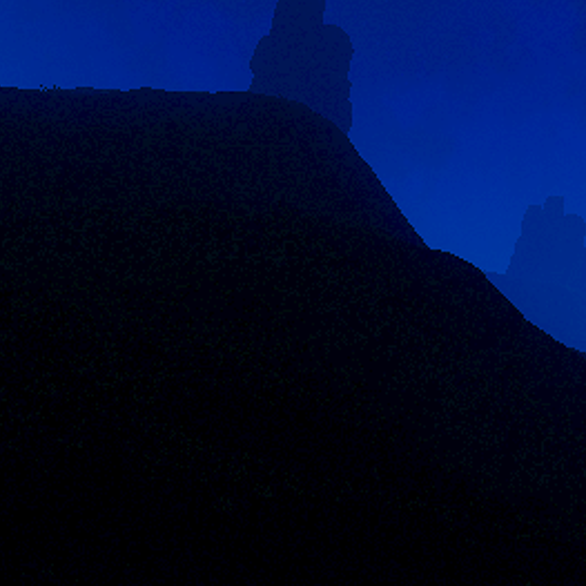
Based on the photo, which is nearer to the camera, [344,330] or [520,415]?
[344,330]

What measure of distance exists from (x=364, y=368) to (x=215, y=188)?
15.5 metres

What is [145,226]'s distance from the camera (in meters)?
26.0

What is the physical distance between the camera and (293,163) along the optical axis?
40.5 meters

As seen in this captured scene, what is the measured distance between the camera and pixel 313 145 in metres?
43.6

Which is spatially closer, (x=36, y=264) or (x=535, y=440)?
(x=36, y=264)

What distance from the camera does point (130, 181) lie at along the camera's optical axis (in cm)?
3019

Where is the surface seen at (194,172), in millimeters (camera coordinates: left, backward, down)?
(5003, -35665, -6147)

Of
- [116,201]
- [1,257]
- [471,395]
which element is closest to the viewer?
[1,257]

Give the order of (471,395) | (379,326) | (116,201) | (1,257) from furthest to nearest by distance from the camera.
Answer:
(116,201)
(471,395)
(379,326)
(1,257)

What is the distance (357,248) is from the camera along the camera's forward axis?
27280mm

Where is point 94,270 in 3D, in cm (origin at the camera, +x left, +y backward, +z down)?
(609, -2181, -72)

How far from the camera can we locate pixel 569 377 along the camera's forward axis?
28662 mm

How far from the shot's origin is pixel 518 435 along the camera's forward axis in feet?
84.1

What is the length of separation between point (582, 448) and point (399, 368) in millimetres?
6904

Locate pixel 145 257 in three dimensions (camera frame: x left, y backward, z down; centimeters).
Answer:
(478, -2307, -120)

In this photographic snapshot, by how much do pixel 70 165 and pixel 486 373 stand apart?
1897 centimetres

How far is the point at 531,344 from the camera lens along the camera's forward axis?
96.3ft

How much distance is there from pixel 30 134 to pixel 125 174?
6600mm

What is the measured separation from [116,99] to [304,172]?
44.6 feet

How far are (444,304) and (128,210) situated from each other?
12.6m

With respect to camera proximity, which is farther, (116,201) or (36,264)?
(116,201)

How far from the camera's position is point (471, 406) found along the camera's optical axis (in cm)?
2573
